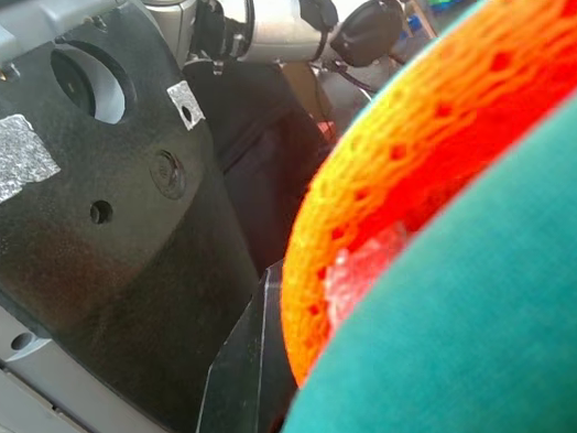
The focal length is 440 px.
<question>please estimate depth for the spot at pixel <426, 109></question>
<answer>2.0 in or so.</answer>
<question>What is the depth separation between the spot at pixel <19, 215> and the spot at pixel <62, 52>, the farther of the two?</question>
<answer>The spot at pixel <62, 52> sits 1.5 in further back.</answer>
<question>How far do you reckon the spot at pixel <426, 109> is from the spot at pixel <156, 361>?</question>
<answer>Close to 7.9 in.</answer>
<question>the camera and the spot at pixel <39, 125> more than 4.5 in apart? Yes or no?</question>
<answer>Yes.</answer>
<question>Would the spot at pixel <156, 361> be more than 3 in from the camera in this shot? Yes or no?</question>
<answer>Yes.</answer>
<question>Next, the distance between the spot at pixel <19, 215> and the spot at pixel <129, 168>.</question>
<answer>Best guess: 2.2 in.</answer>
